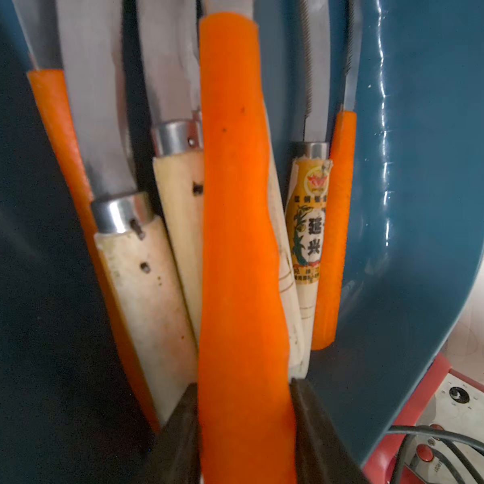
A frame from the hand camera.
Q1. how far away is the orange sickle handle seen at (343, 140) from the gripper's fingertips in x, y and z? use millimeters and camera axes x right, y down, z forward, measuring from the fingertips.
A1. (57, -106, 66)

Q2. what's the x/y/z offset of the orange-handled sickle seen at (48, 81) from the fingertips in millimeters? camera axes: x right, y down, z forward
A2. (-56, -92, -20)

